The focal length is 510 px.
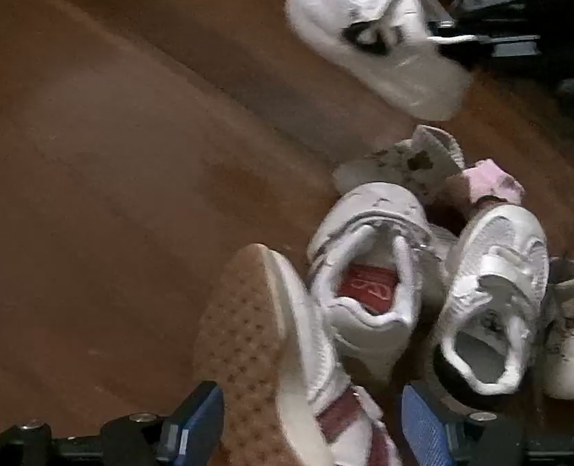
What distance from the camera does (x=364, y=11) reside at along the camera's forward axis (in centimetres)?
34.4

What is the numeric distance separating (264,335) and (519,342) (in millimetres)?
170

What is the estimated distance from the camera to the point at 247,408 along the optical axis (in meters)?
0.22

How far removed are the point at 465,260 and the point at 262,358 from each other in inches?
6.67

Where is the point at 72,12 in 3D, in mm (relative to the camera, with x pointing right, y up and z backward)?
(-204, 212, -428)

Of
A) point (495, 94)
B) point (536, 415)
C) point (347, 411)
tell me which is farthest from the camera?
point (495, 94)

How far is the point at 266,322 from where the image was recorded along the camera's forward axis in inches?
8.64

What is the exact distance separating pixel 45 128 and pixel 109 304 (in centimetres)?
14.4

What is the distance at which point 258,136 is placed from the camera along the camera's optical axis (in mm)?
424

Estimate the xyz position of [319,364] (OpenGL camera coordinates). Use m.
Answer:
(0.014, -0.056, -0.216)

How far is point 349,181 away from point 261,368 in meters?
0.23

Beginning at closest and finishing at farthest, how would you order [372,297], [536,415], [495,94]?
[372,297] < [536,415] < [495,94]

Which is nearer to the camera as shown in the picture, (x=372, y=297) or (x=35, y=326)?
(x=35, y=326)

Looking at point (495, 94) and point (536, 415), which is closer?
point (536, 415)

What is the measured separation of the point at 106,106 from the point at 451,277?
0.28 m

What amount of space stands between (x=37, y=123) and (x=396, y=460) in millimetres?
306

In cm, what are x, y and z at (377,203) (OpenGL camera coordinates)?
(6.0, 2.0, -34.1)

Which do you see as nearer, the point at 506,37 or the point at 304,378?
the point at 304,378

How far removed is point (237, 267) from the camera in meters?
0.25

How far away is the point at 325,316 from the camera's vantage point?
0.26m

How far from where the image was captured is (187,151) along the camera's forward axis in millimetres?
372

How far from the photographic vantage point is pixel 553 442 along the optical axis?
8.7cm

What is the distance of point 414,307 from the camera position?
269 millimetres
